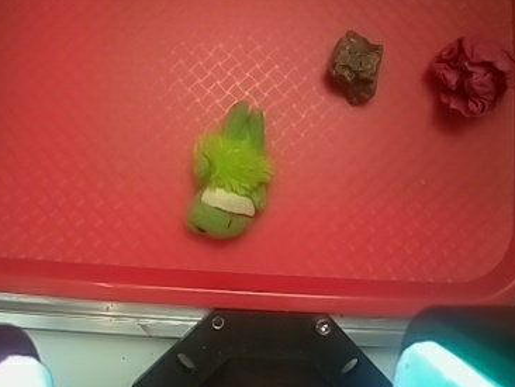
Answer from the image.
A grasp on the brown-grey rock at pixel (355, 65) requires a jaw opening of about 2.9 cm.
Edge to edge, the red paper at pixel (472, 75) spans 4.3 cm.
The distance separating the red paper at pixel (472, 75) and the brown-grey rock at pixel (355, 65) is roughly 6.5 cm.
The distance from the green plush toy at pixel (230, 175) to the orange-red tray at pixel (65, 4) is 15.2 cm.
